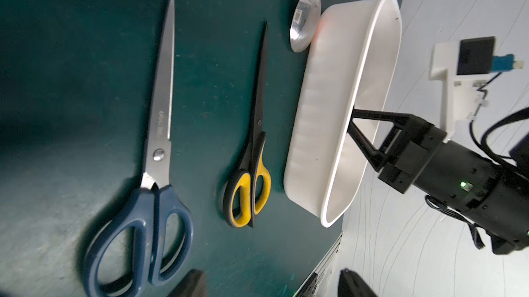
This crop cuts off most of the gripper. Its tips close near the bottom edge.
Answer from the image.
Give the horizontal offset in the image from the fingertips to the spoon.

30 mm right

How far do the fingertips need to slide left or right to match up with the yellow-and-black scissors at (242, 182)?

28 mm left

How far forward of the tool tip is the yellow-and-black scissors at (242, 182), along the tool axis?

105 mm

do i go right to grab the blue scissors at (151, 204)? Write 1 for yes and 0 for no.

0

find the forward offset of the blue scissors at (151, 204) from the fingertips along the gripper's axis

43 mm

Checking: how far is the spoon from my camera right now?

203 mm

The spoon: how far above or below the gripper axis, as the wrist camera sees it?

103 mm up

